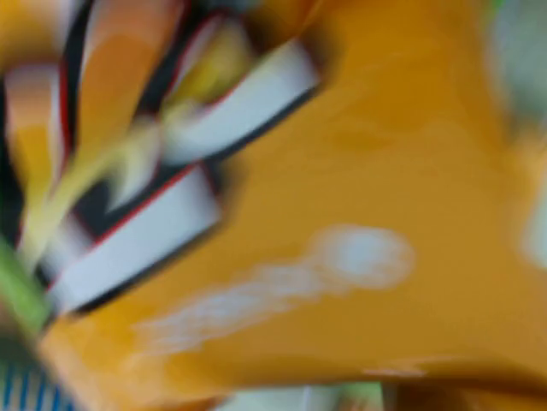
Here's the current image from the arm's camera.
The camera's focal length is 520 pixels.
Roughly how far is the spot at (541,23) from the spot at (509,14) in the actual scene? Roughly 1.6 cm.
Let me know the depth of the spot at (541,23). Its depth is about 26.5 cm.
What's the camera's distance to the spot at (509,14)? 27.0 cm or so.
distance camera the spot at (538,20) Maybe 26.3 cm.
